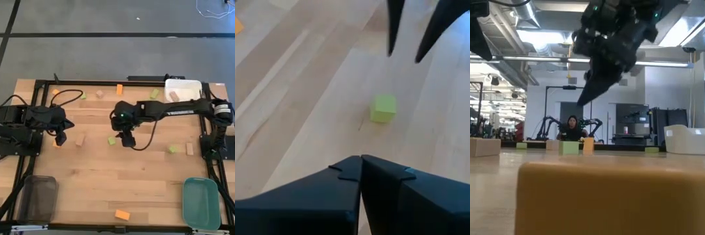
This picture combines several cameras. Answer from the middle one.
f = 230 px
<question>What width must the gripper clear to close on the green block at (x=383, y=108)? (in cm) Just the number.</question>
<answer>3.8</answer>
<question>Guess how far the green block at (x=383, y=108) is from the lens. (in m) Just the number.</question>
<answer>0.332</answer>
